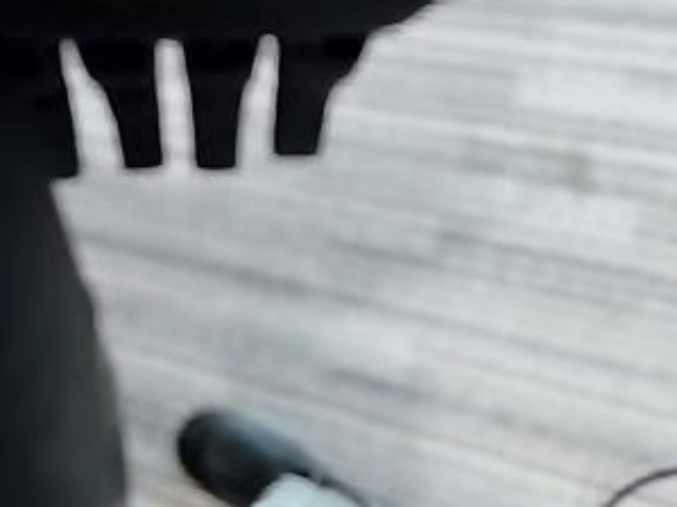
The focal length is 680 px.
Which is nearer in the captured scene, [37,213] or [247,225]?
[37,213]

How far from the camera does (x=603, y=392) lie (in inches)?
22.28

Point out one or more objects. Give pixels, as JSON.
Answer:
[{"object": "floor", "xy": [621, 241]}]

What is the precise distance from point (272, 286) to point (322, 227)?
0.07 metres

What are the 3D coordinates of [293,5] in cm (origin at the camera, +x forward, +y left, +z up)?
(6.0, 0.4, 2.3)

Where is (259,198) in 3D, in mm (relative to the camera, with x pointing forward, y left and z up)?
(604, 71, 49)

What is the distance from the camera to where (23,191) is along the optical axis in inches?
2.84

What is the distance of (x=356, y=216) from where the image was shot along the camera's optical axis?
0.60 meters

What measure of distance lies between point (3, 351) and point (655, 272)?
1.880 ft

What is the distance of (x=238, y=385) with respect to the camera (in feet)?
1.90

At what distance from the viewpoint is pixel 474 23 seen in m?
0.62

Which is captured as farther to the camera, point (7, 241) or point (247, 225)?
point (247, 225)

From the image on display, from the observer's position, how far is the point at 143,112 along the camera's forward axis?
0.327 ft

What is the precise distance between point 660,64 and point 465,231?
213 millimetres

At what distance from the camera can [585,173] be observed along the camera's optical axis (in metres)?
0.59

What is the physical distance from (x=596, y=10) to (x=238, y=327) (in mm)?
413

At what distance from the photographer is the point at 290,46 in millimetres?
86

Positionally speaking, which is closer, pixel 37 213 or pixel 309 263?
pixel 37 213
